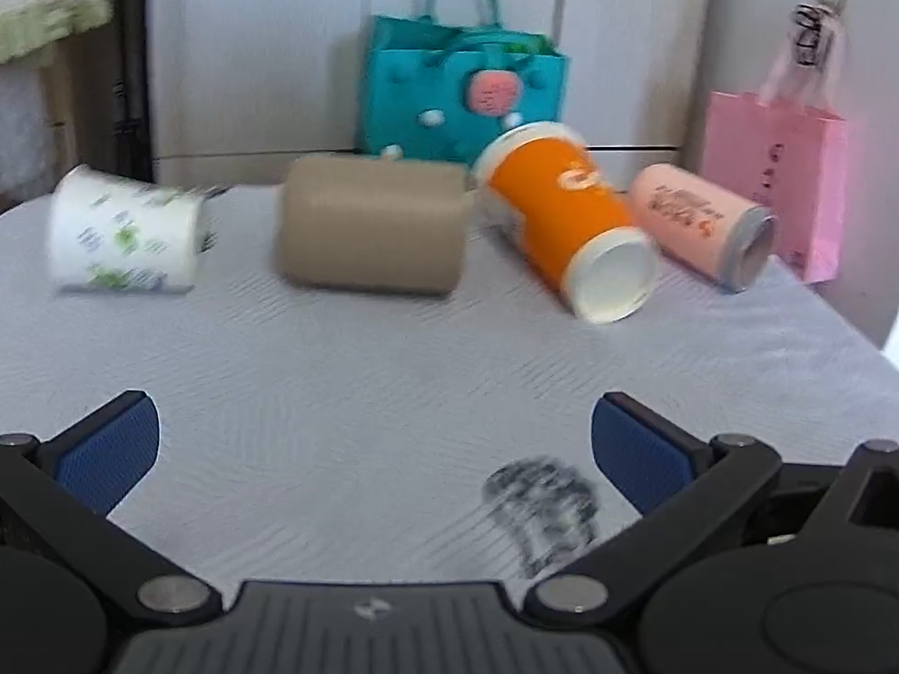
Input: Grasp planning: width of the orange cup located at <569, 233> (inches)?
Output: Approx. 2.7 in
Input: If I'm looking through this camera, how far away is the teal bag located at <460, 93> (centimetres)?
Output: Approx. 91.1 cm
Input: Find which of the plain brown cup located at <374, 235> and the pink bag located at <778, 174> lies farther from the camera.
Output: The pink bag
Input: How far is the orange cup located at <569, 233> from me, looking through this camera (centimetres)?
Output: Approx. 37.4 cm
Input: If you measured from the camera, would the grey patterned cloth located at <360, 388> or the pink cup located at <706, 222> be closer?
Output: The grey patterned cloth
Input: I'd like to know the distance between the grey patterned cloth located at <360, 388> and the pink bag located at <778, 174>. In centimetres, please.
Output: Approx. 89.1 cm
